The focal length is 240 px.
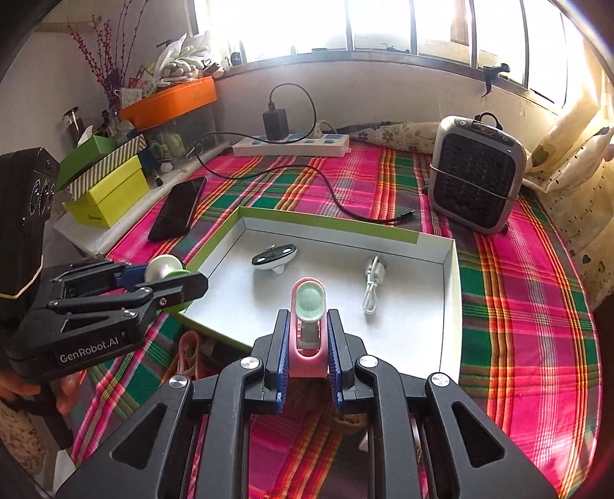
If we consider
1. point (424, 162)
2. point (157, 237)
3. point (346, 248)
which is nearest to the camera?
point (346, 248)

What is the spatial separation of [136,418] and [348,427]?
0.119m

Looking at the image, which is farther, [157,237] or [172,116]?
[172,116]

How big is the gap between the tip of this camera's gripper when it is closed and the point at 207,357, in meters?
0.088

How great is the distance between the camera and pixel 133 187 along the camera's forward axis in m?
0.412

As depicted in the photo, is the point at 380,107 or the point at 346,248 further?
the point at 380,107

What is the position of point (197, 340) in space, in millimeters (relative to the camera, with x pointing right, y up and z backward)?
(-91, -70, -175)

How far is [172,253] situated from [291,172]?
0.240 m

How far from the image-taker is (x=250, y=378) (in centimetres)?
7.3

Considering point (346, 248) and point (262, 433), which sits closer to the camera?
point (262, 433)

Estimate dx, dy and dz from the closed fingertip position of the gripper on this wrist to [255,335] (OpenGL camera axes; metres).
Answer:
(-0.044, -0.030, -0.063)

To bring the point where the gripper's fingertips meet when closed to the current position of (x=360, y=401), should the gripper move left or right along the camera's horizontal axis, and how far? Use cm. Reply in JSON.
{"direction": "right", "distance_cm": 1.7}

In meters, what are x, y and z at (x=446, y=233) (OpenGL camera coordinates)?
(0.173, 0.029, -0.251)

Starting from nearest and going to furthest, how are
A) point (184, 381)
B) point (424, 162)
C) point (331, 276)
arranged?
point (184, 381), point (331, 276), point (424, 162)

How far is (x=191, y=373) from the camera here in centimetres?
16.0

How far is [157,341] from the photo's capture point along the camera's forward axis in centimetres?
19.4

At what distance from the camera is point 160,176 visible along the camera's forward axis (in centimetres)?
50.8

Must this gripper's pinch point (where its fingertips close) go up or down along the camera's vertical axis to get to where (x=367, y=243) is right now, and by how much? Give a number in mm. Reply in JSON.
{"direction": "up", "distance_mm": 51}

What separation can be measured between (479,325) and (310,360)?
17.3 centimetres

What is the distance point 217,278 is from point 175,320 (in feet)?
0.212

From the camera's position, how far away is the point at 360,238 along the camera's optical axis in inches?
9.35

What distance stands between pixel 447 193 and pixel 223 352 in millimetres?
294

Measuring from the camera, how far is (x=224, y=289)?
229 mm

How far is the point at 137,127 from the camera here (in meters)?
0.435

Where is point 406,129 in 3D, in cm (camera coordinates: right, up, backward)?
(20.5, 25.7, -39.5)

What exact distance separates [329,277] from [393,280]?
0.203ft

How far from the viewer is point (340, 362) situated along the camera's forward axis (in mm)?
80
